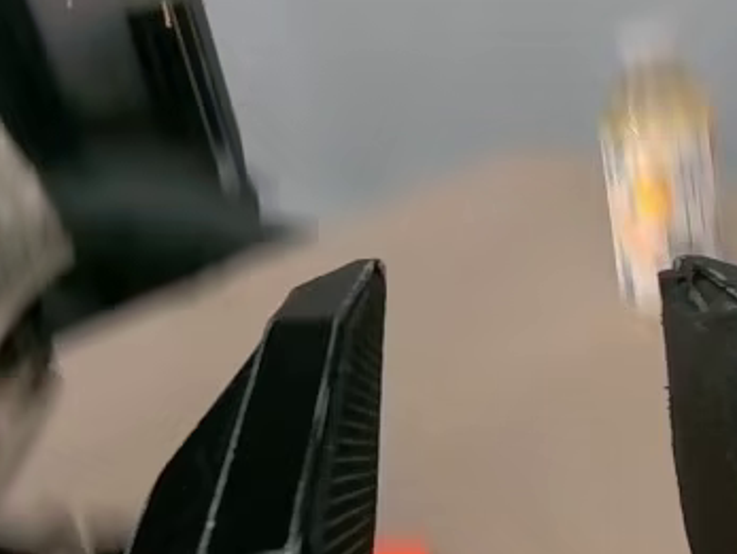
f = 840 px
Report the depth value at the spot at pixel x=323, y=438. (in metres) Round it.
About 0.07 metres from the camera.

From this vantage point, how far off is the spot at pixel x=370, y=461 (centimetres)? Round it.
Approximately 8 centimetres.

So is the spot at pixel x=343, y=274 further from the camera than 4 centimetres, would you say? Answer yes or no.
yes

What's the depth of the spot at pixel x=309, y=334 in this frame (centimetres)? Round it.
The spot at pixel x=309, y=334 sits about 8 centimetres away.

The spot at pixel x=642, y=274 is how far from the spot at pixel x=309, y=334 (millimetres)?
Straight line: 469 millimetres.

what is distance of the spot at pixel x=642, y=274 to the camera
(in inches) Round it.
20 inches, roughly.

